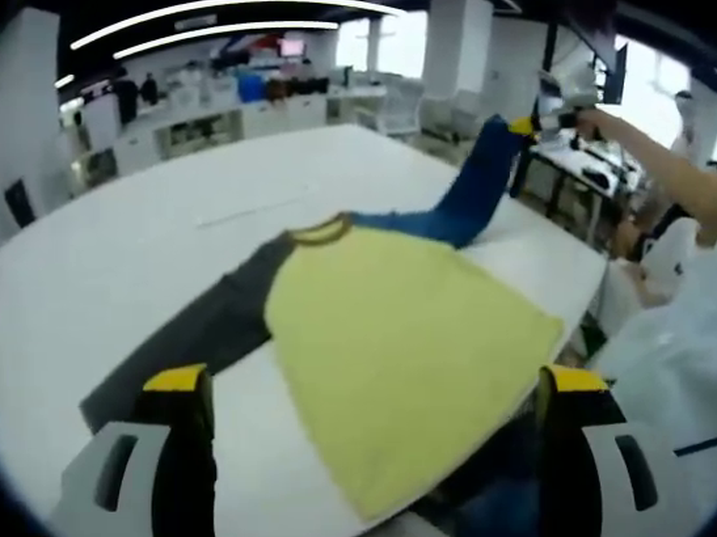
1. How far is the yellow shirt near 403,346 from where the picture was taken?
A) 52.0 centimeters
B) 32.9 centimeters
B)
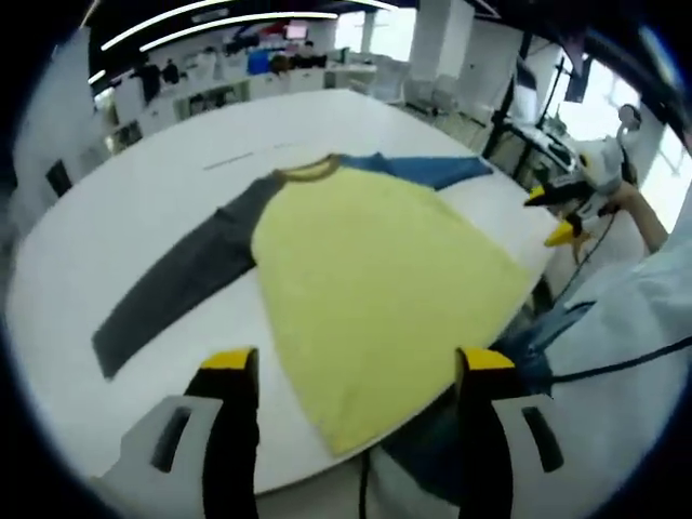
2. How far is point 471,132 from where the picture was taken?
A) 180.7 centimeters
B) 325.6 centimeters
B)
